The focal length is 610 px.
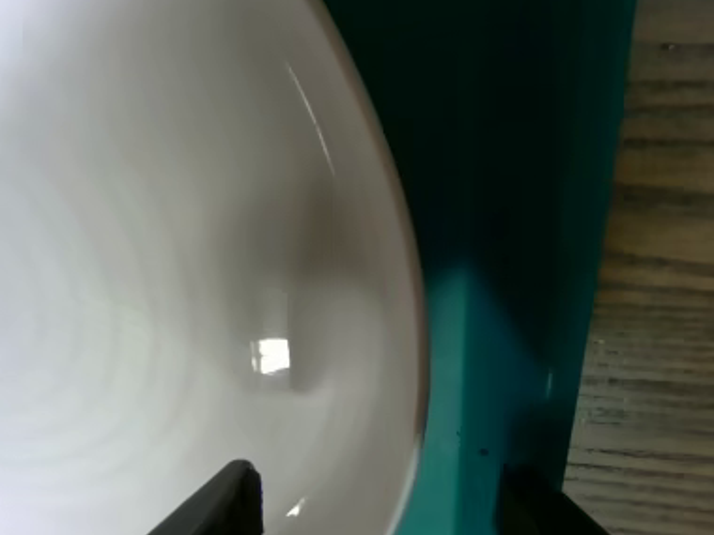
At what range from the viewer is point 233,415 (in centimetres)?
11.4

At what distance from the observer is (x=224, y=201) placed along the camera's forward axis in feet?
0.32

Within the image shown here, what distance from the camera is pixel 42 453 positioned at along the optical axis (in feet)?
0.42

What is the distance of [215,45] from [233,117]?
10 mm

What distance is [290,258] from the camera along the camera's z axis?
0.327 ft

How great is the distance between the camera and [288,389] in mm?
109

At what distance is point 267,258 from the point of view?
0.10 meters

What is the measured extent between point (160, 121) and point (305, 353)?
0.146 ft

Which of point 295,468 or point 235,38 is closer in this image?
point 235,38

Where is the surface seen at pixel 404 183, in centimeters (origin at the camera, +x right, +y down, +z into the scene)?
(0.7, -1.3, 9.5)

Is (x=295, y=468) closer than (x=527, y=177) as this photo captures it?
No

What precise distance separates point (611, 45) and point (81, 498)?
131 millimetres

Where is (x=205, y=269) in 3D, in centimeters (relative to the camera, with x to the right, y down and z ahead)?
(-2.5, 0.0, 10.4)

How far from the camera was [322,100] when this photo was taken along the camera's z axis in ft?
0.29

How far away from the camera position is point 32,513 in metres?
0.14

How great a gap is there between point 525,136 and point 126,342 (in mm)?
78

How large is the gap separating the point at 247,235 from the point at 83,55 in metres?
0.04

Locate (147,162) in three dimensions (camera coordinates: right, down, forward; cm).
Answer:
(-3.3, -1.7, 9.8)

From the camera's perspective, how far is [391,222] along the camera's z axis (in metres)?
0.09

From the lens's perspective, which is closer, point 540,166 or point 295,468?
point 540,166

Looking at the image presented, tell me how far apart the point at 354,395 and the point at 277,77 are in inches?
2.10
